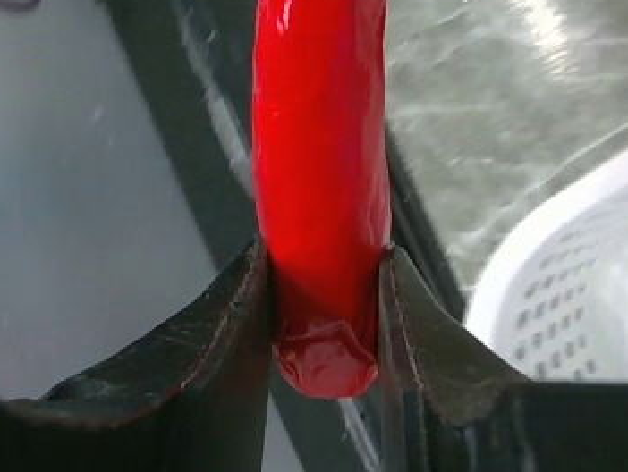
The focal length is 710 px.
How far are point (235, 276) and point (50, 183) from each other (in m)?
0.42

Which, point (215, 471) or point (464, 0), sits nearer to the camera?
point (215, 471)

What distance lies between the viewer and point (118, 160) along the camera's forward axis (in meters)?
0.46

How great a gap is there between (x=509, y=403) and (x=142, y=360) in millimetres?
59

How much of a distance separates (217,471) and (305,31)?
0.07 m

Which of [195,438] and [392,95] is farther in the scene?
[392,95]

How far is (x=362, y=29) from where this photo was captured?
11.6 cm

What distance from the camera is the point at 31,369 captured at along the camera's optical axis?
1.859ft

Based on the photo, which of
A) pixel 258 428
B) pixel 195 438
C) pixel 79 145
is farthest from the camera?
pixel 79 145

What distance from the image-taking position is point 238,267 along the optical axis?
0.13 meters

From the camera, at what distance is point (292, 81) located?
0.12 meters

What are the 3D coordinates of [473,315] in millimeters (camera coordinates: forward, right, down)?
(240, 54, 27)

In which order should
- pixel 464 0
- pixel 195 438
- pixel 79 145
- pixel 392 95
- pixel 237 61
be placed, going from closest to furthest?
pixel 195 438
pixel 464 0
pixel 392 95
pixel 237 61
pixel 79 145

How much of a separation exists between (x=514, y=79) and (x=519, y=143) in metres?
0.03

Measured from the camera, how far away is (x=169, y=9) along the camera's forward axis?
0.41 metres

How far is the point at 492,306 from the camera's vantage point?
0.765 ft

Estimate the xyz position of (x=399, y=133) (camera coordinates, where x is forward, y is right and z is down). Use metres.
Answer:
(0.342, 0.042, -0.051)

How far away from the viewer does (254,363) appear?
11.6cm

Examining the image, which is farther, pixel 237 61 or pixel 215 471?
pixel 237 61

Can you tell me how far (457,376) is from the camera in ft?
0.26

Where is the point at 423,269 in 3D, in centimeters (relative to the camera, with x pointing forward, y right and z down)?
(35.1, 5.4, 1.6)

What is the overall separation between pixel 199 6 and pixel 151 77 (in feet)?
0.19

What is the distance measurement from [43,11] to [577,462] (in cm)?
51.5
